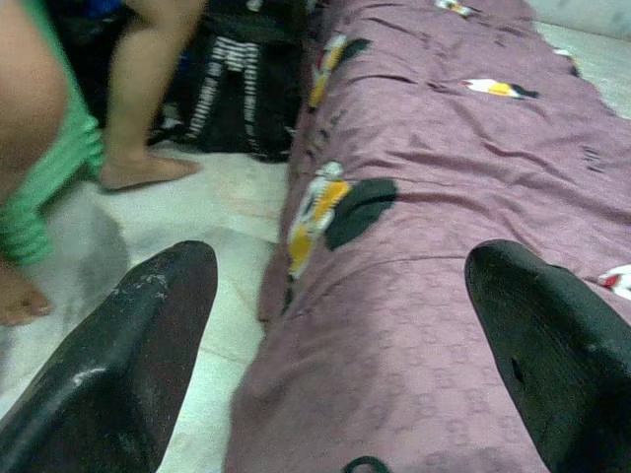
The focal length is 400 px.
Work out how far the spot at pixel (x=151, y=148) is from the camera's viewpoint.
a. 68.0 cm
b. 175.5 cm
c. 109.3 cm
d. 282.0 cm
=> c.
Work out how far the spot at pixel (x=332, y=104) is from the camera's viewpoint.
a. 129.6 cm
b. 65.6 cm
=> b.
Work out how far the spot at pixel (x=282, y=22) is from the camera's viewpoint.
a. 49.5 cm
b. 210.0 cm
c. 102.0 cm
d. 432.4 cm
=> c.
